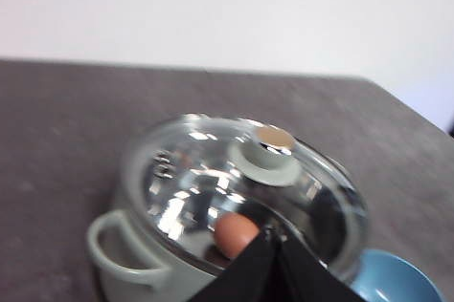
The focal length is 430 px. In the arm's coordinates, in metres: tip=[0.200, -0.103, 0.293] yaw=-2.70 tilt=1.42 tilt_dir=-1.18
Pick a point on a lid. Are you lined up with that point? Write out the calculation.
Lid: at (198, 166)
Going straight down, the gripper lands: below the image
Gap right in the image ≈ -0.031 m
Gap up in the image ≈ 0.276 m
Image right, in the arm's axes = (cos(yaw), sin(yaw)) = (cos(-2.70), sin(-2.70)) = (-0.904, -0.427)
Image up, in the arm's axes = (-sin(yaw), cos(yaw)) = (0.427, -0.904)
Move = gap right × image right + gap up × image up = -0.031 × (-0.904, -0.427) + 0.276 × (0.427, -0.904) = (0.146, -0.236) m
New position = tip + move = (0.200, -0.103) + (0.146, -0.236) = (0.346, -0.339) m
Length of the move = √(0.146² + (-0.236)²) = 0.278 m
Lined up (within 0.02 m)? 0.278 ≥ 0.02, so no
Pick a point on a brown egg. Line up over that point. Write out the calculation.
Brown egg: at (235, 231)
Going straight down, the gripper lands: below the image
Gap right in the image ≈ 0.022 m
Gap up in the image ≈ 0.243 m
Image right, in the arm's axes = (cos(yaw), sin(yaw)) = (cos(-2.70), sin(-2.70)) = (-0.904, -0.427)
Image up, in the arm's axes = (-sin(yaw), cos(yaw)) = (0.427, -0.904)
Move = gap right × image right + gap up × image up = 0.022 × (-0.904, -0.427) + 0.243 × (0.427, -0.904) = (0.084, -0.229) m
New position = tip + move = (0.200, -0.103) + (0.084, -0.229) = (0.284, -0.332) m
Length of the move = √(0.084² + (-0.229)²) = 0.244 m
Lined up before the move (within 0.02 m)? 0.244 ≥ 0.02, so no
